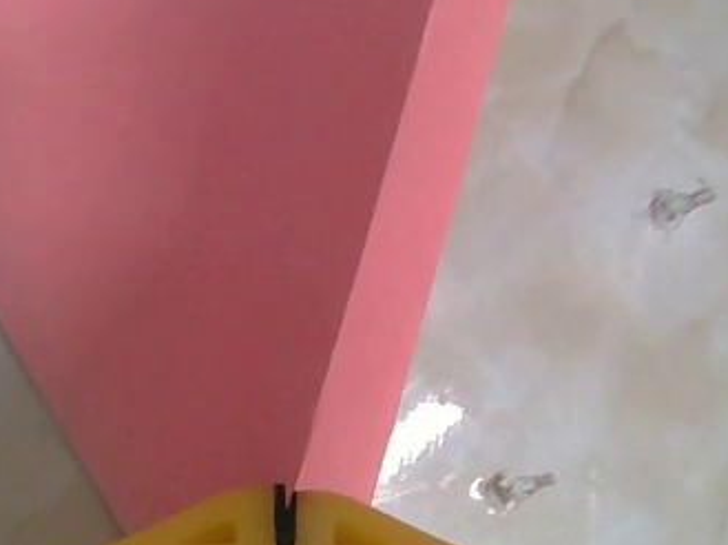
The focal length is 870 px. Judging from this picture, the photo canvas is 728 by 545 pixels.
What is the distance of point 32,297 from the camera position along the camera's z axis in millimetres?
98

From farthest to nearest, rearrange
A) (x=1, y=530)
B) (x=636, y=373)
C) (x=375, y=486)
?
1. (x=636, y=373)
2. (x=375, y=486)
3. (x=1, y=530)

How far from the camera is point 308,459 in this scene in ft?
0.379

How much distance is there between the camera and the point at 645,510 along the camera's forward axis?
0.472ft

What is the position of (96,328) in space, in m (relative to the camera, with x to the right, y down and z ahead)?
(-0.032, 0.007, 0.102)

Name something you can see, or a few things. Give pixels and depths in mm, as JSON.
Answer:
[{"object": "pink sheet", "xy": [206, 193], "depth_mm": 109}]

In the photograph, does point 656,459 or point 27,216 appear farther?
point 656,459

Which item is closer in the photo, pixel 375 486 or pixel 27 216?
pixel 27 216

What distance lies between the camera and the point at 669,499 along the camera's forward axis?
14.6 centimetres

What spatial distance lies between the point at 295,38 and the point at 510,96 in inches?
1.36

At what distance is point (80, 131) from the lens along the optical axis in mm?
100

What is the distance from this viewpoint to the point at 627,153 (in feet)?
0.462

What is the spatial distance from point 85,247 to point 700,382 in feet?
0.336

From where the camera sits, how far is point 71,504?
101 millimetres

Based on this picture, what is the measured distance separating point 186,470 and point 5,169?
42 mm

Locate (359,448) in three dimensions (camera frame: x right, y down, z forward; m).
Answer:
(-0.001, 0.024, 0.119)

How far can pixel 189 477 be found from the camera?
0.108m

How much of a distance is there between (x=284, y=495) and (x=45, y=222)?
0.136ft
